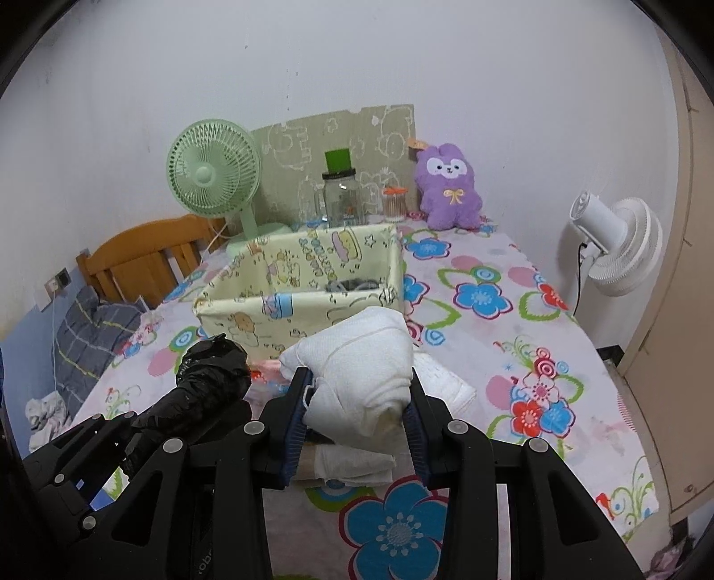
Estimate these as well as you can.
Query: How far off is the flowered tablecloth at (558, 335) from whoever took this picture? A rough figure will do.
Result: 10 in.
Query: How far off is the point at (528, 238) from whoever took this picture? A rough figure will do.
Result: 26 in.
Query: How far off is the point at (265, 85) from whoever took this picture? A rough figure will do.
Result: 20 in.
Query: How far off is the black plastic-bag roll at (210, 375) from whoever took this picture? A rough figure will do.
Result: 5 in.
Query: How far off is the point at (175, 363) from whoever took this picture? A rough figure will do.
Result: 12 in.
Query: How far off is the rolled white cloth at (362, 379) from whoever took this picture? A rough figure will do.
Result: 4 in.
